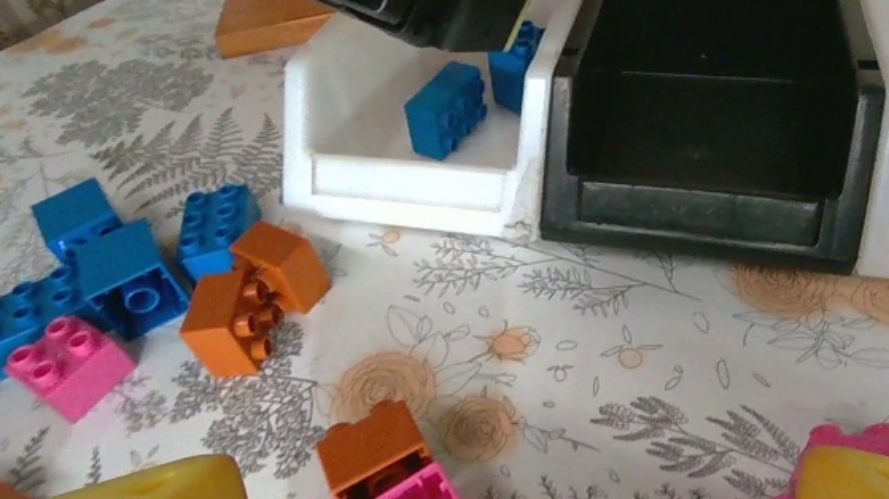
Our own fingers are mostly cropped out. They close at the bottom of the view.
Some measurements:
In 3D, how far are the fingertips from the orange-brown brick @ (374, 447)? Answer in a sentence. Measured from the fingertips, the orange-brown brick @ (374, 447) is 113 mm away.
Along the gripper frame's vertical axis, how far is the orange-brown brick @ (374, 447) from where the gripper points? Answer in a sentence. In the gripper's own frame, the vertical correction needed to align with the orange-brown brick @ (374, 447) is 67 mm down.
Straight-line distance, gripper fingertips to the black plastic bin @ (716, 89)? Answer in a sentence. The straight-line distance between the gripper tips and the black plastic bin @ (716, 89) is 317 mm.
